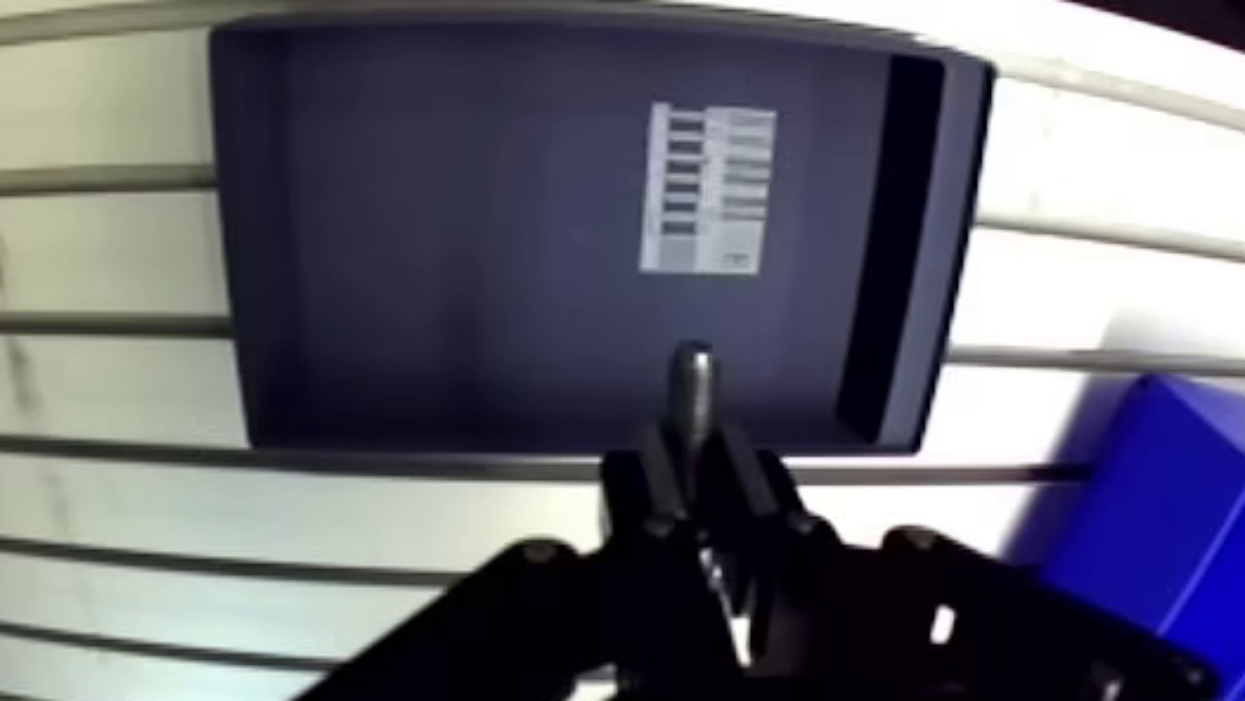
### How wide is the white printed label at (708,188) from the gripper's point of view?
approximately 3.6 centimetres

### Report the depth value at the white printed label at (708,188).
approximately 25.4 centimetres

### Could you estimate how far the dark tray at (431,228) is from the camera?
approximately 25.9 centimetres

